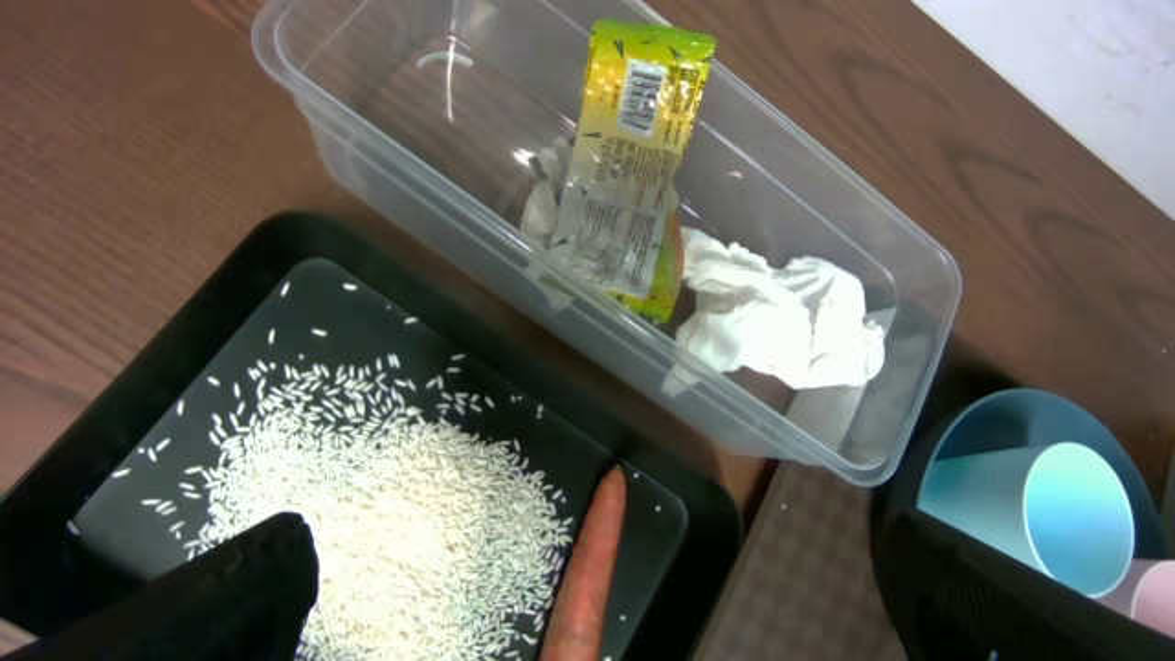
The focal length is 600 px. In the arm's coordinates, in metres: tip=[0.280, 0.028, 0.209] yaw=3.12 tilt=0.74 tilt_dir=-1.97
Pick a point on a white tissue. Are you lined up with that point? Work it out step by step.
White tissue: at (777, 322)
Going straight down, the gripper lands at: (447, 488)
Error right in the picture ≈ 0.154 m
Error up in the picture ≈ 0.085 m
Picture right, in the arm's axes = (cos(yaw), sin(yaw)) = (cos(3.12), sin(3.12)) = (-1.000, 0.022)
Picture up, in the arm's axes = (-sin(yaw), cos(yaw)) = (-0.022, -1.000)
Move = error right × picture right + error up × picture up = 0.154 × (-1.000, 0.022) + 0.085 × (-0.022, -1.000) = (-0.156, -0.082) m
New position = tip + move = (0.280, 0.028) + (-0.156, -0.082) = (0.124, -0.054) m
Length of the move = √((-0.156)² + (-0.082)²) = 0.176 m
Lined up (within 0.02 m)? 0.176 ≥ 0.02, so no
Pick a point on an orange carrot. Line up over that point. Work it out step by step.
Orange carrot: at (593, 549)
Going straight down, the gripper lands at: (447, 488)
Error right in the picture ≈ 0.070 m
Error up in the picture ≈ -0.029 m
Picture right, in the arm's axes = (cos(yaw), sin(yaw)) = (cos(3.12), sin(3.12)) = (-1.000, 0.022)
Picture up, in the arm's axes = (-sin(yaw), cos(yaw)) = (-0.022, -1.000)
Move = error right × picture right + error up × picture up = 0.070 × (-1.000, 0.022) + (-0.029) × (-0.022, -1.000) = (-0.069, 0.031) m
New position = tip + move = (0.280, 0.028) + (-0.069, 0.031) = (0.211, 0.059) m
Length of the move = √((-0.069)² + 0.031²) = 0.076 m
Lined up before the move (within 0.02 m)? 0.076 ≥ 0.02, so no
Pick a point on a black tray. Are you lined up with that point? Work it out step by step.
Black tray: at (67, 571)
Going straight down, the gripper lands at: (447, 488)
Error right in the picture ≈ -0.151 m
Error up in the picture ≈ -0.033 m
Picture right, in the arm's axes = (cos(yaw), sin(yaw)) = (cos(3.12), sin(3.12)) = (-1.000, 0.022)
Picture up, in the arm's axes = (-sin(yaw), cos(yaw)) = (-0.022, -1.000)
Move = error right × picture right + error up × picture up = -0.151 × (-1.000, 0.022) + (-0.033) × (-0.022, -1.000) = (0.152, 0.030) m
New position = tip + move = (0.280, 0.028) + (0.152, 0.030) = (0.432, 0.058) m
Length of the move = √(0.152² + 0.030²) = 0.155 m
Lined up (within 0.02 m)? 0.155 ≥ 0.02, so no
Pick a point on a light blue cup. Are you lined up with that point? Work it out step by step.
Light blue cup: at (1005, 494)
Going straight down, the gripper lands at: (447, 488)
Error right in the picture ≈ 0.271 m
Error up in the picture ≈ 0.000 m
Picture right, in the arm's axes = (cos(yaw), sin(yaw)) = (cos(3.12), sin(3.12)) = (-1.000, 0.022)
Picture up, in the arm's axes = (-sin(yaw), cos(yaw)) = (-0.022, -1.000)
Move = error right × picture right + error up × picture up = 0.271 × (-1.000, 0.022) + 0.000 × (-0.022, -1.000) = (-0.271, 0.006) m
New position = tip + move = (0.280, 0.028) + (-0.271, 0.006) = (0.009, 0.034) m
Length of the move = √((-0.271)² + 0.006²) = 0.271 m
Lined up (within 0.02 m)? 0.271 ≥ 0.02, so no
